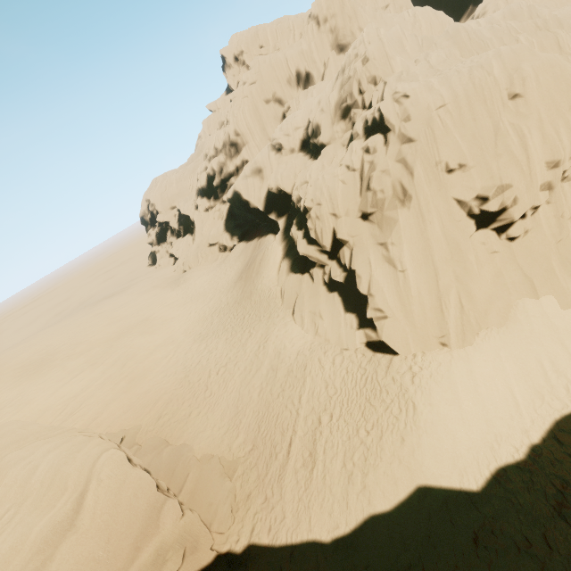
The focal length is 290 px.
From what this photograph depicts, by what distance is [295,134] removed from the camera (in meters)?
27.6

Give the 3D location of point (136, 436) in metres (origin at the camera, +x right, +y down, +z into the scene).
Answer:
(-7.75, 7.84, 14.80)

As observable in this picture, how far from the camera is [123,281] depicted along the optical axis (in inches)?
2788

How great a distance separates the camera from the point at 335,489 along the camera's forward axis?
31.6ft

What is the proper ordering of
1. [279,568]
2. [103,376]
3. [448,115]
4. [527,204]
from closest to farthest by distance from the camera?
[279,568] → [527,204] → [448,115] → [103,376]

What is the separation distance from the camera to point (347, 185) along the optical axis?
17.1 metres

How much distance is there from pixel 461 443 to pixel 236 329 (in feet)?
47.4

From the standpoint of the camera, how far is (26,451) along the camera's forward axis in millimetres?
10047

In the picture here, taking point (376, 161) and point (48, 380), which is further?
point (48, 380)

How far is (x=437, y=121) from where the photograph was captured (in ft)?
43.6

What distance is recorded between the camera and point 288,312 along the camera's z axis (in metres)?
18.6

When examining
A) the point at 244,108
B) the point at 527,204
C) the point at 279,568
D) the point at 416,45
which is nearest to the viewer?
the point at 279,568

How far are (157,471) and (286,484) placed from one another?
19.8ft

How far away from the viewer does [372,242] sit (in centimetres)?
1440

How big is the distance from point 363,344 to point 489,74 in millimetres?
13649

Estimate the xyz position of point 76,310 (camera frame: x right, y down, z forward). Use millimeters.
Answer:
(-49511, 5806, 67562)

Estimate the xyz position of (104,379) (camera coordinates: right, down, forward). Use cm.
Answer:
(-1240, 646, 1959)

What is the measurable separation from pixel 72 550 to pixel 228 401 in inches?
313

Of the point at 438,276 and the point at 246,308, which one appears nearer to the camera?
the point at 438,276

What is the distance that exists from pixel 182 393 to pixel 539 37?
3689 cm

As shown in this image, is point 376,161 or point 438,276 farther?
point 376,161

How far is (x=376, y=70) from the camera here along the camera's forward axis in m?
18.4

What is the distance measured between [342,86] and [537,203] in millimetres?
16219
